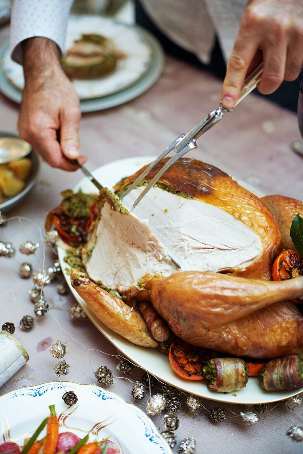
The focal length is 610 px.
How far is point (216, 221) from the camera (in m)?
0.71
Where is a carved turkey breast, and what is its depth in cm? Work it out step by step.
Position in the image: (181, 228)
Endpoints: (88, 241), (274, 219)
Span in pixels = √((274 - 88)² + (241 - 219)²) = 187 px
Physical span ≈ 22.1 cm
Distance from the camera = focal length · physical span / span in pixels = 610 · 22.1 / 187 = 72.1 cm
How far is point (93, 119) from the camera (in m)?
1.08
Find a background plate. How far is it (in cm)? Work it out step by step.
Position in the image: (122, 44)
Endpoints: (3, 68), (150, 49)
Span in pixels = √((150 - 3)² + (68 - 49)²) = 148 px
Physical span ≈ 27.7 cm
Distance from the camera = focal length · physical span / span in pixels = 610 · 27.7 / 148 = 114.2 cm
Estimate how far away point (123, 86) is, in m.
1.08
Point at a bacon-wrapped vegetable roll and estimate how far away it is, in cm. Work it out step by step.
Position in the image: (226, 374)
Endpoints: (203, 374), (247, 374)
Span in pixels = 247 - 203 = 44 px
Physical span ≈ 4.8 cm
Distance from the camera = focal length · physical span / span in pixels = 610 · 4.8 / 44 = 66.5 cm
